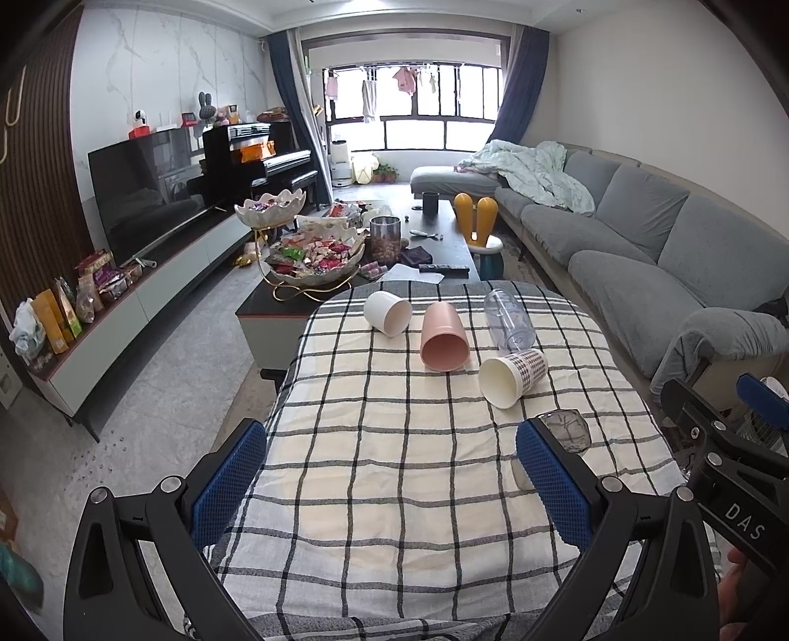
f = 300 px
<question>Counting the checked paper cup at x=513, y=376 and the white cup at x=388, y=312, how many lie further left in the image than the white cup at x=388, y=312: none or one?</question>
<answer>none</answer>
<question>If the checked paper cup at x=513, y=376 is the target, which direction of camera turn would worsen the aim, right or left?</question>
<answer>left</answer>
